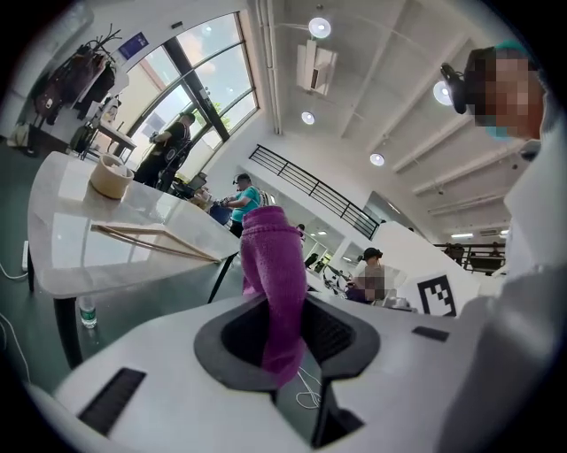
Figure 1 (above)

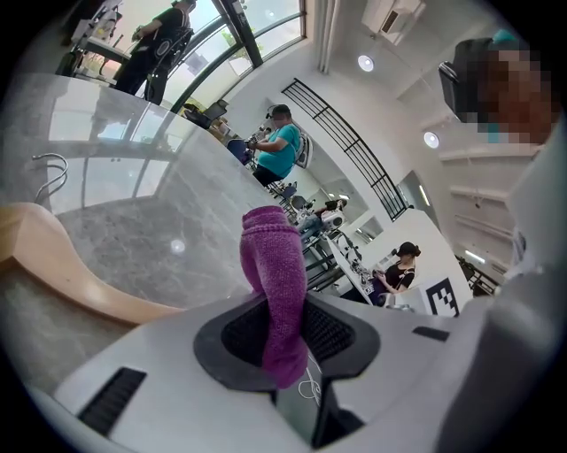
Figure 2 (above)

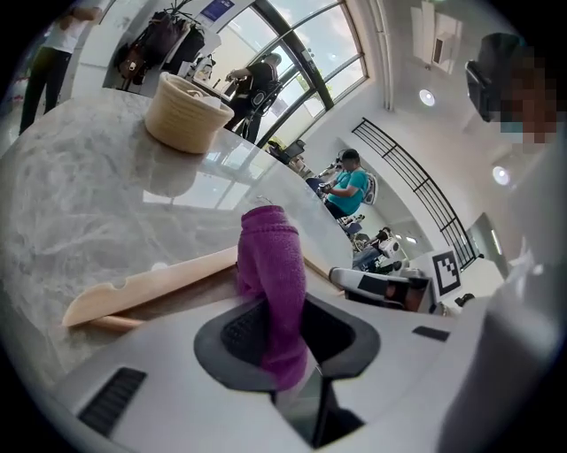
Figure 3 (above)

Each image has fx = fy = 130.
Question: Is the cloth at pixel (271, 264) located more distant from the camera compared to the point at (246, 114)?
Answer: Nope.

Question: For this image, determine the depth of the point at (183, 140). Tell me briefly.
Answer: 0.15 metres.

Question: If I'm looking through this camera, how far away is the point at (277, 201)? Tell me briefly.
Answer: 0.34 metres from the camera.

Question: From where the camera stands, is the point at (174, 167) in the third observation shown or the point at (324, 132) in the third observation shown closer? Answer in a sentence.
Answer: The point at (174, 167) in the third observation shown is closest.

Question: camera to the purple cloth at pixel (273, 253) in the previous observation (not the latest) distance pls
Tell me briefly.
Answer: Somewhere near 0.08 metres.

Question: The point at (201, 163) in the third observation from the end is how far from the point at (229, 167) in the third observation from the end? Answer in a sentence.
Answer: That's roughly 1.18 metres.

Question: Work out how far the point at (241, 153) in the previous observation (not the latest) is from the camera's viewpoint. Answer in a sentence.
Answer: That's 1.79 metres.

